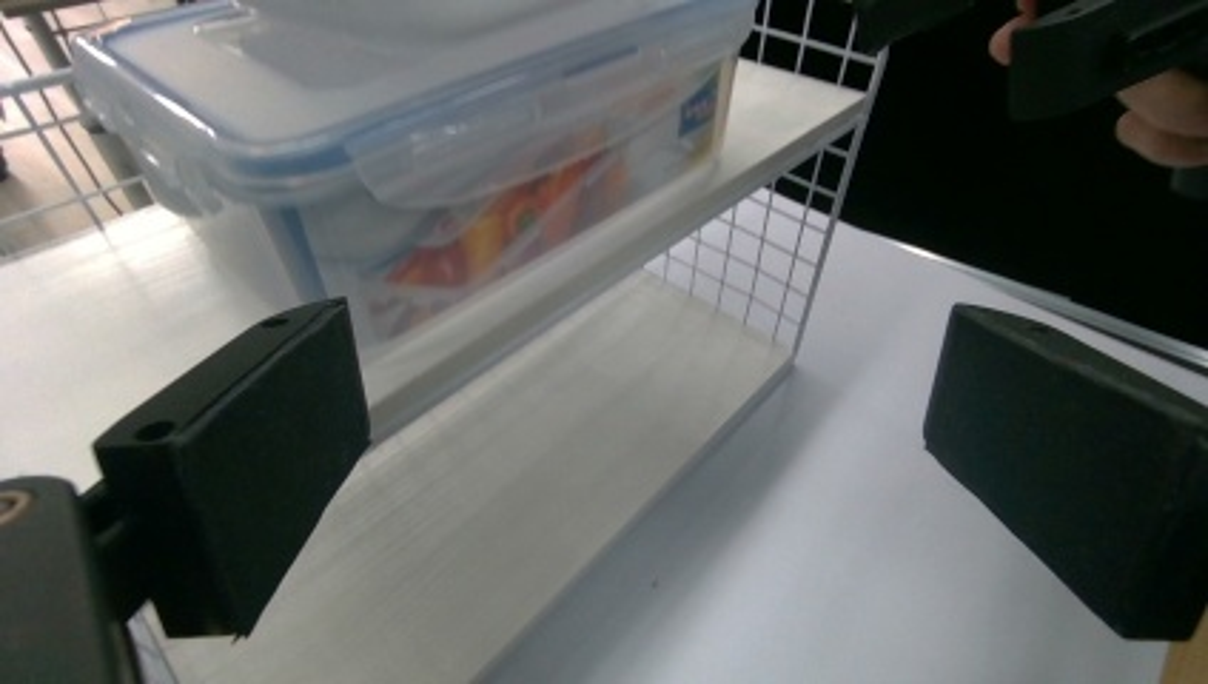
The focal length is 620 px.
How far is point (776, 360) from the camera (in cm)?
43.8
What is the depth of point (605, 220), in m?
0.217
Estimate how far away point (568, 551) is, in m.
0.332
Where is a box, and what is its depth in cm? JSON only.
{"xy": [383, 143], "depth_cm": 13.4}
